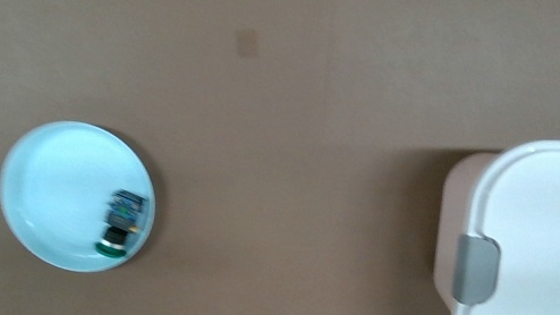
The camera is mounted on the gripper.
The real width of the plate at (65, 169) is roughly 193 mm.
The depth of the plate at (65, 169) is 544 mm.
